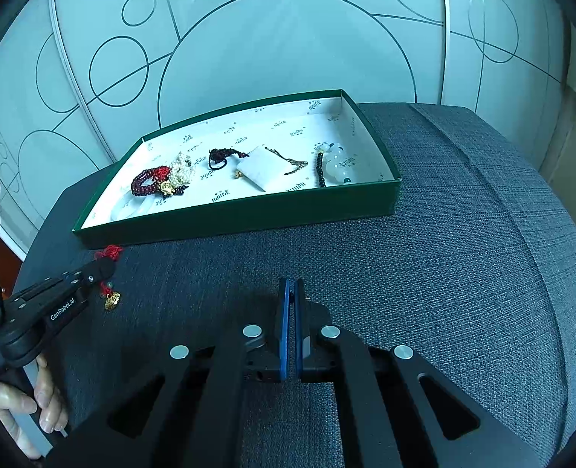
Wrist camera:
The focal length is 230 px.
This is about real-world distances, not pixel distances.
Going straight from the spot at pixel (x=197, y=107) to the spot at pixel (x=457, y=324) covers 462 mm.
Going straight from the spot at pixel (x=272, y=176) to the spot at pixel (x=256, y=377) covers 174 mm.
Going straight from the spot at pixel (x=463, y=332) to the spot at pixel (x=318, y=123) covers 279 mm.
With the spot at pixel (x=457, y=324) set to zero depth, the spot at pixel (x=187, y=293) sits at 49 mm.
